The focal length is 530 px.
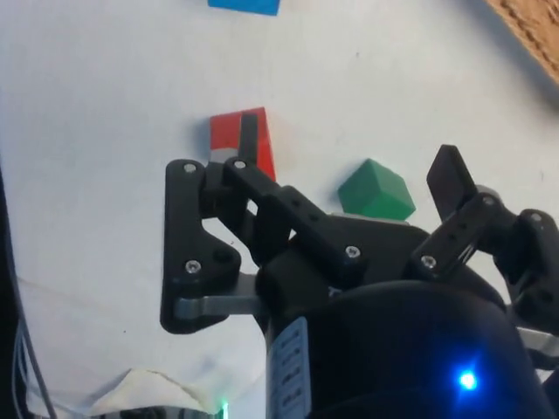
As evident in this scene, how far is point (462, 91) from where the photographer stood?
19.12 inches

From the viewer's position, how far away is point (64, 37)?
1.378 feet

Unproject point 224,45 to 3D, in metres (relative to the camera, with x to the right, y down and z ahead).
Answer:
(-0.047, -0.142, 0.436)

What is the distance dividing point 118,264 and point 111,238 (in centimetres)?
4.3

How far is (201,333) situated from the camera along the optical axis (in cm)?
71.6

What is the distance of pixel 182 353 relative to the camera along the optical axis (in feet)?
2.447

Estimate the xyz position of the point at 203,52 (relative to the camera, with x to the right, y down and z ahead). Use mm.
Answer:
(-64, -137, 439)

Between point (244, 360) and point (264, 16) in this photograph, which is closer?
point (264, 16)

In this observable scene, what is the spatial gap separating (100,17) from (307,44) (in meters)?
0.164

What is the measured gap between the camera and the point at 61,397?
80.1cm

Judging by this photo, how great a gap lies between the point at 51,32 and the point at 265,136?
7.30 inches

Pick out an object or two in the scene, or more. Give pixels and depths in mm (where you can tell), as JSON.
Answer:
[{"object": "green cube", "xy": [376, 189], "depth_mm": 503}, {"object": "blue cube", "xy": [245, 5]}, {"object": "red cube", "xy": [226, 131], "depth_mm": 460}]

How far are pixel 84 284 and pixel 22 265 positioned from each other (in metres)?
0.069

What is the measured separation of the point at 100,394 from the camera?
0.805 m

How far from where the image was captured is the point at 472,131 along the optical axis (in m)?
0.518

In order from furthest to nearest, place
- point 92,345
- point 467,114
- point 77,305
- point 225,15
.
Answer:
1. point 92,345
2. point 77,305
3. point 467,114
4. point 225,15

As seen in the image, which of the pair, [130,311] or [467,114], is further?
[130,311]

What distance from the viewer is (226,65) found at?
17.66 inches
